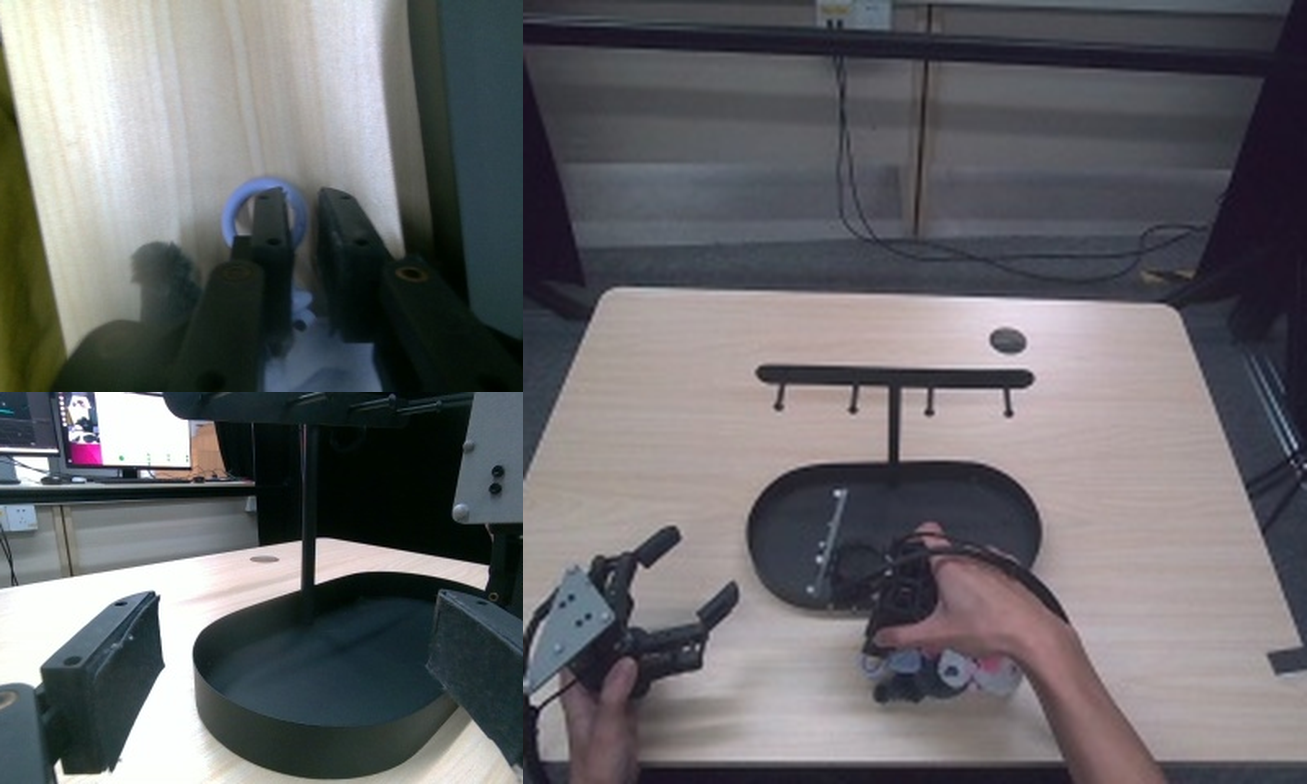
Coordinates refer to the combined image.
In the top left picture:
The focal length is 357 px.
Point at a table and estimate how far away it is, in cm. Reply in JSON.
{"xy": [170, 123], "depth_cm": 12.0}
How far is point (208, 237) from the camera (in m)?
0.122
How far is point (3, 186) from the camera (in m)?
0.176
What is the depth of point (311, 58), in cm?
11.1
